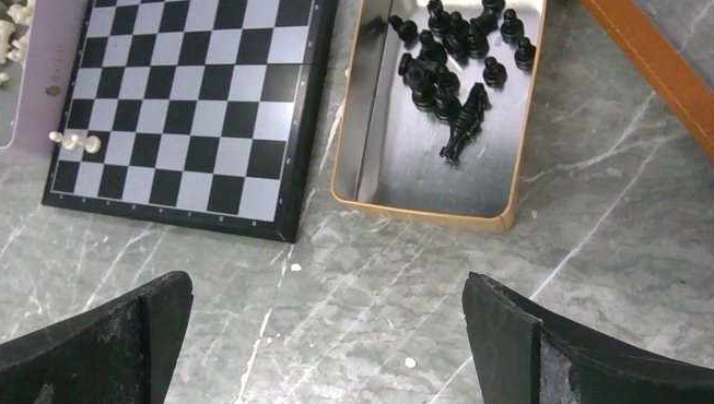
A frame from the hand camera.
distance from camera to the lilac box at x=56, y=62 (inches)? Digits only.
19.0

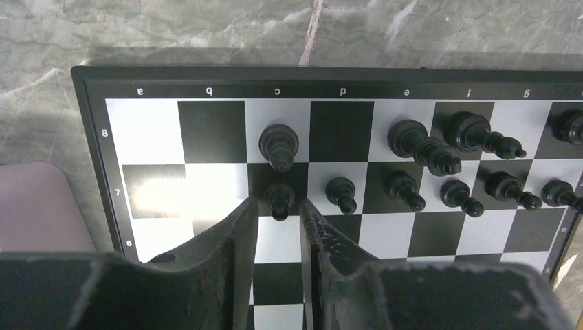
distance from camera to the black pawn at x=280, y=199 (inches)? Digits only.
6.3

